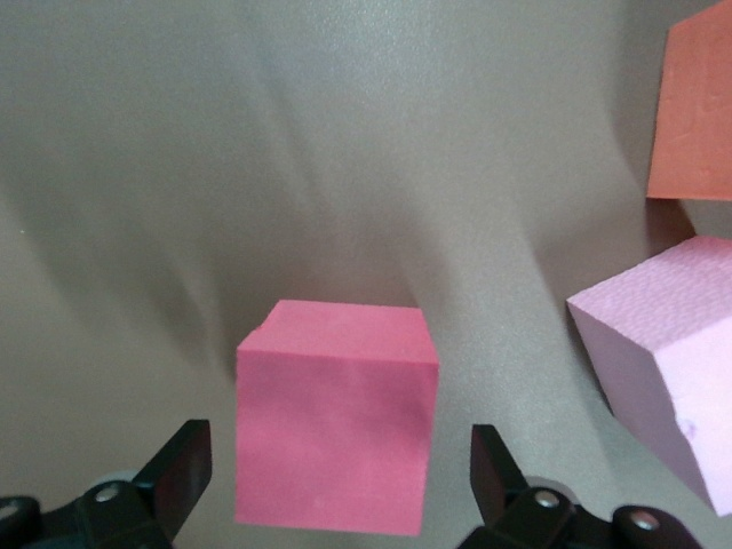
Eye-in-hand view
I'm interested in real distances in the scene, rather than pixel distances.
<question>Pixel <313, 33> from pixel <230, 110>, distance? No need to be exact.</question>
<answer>About 43 millimeters</answer>
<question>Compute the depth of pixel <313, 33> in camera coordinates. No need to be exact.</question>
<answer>About 165 millimeters</answer>
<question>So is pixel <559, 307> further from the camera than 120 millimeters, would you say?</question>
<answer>Yes</answer>
